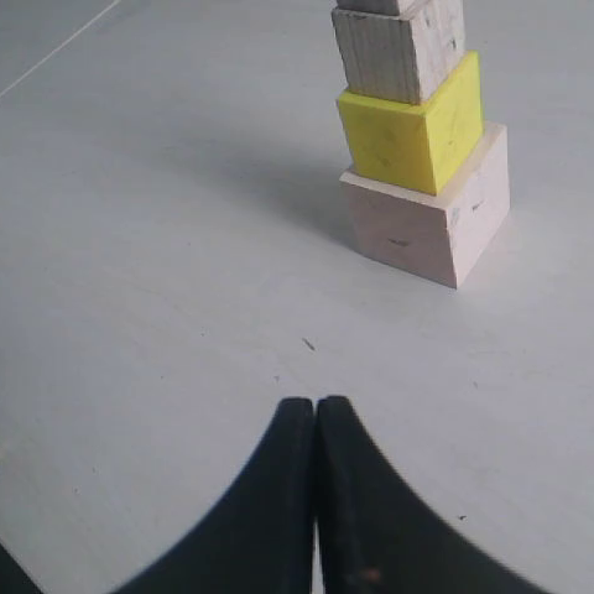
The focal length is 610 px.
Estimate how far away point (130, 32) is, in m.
0.820
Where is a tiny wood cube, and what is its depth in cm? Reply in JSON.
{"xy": [428, 235], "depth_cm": 38.3}
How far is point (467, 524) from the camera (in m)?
0.323
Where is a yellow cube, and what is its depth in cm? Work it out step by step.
Position in the image: (404, 145)
Edge pixels: (351, 155), (482, 113)
Size in the image = √((482 - 351)² + (155 - 113)²) = 138 px
Actual size ≈ 8.3 cm
Distance = focal length · actual size / size in the image = 610 · 8.3 / 138 = 36.7 cm
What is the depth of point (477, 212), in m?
0.394
